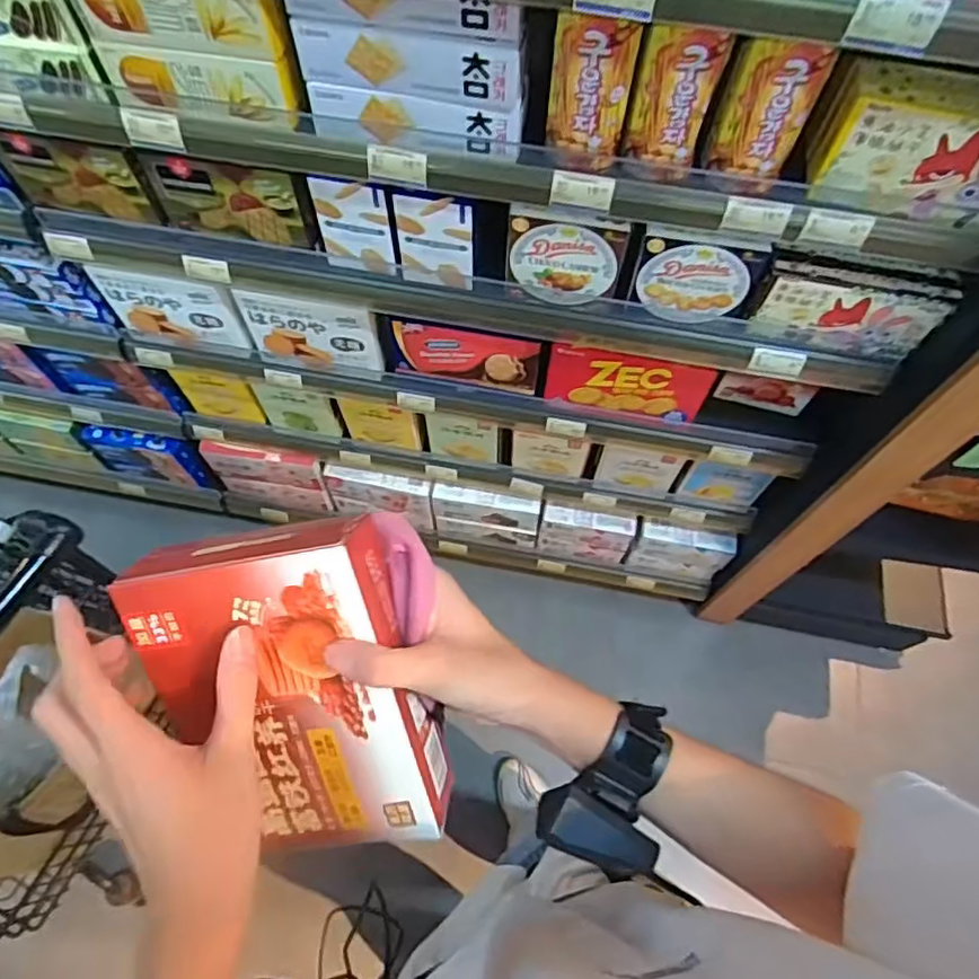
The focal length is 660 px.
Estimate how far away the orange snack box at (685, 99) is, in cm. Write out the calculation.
Edges: (694, 26), (648, 164)
True span: about 14.0 cm
Span in the image = sqrt((694 - 648)^2 + (164 - 26)^2) = 145 px
Depth = focal length * true span / span in the image = 660 * 14.0 / 145 = 63.7 cm
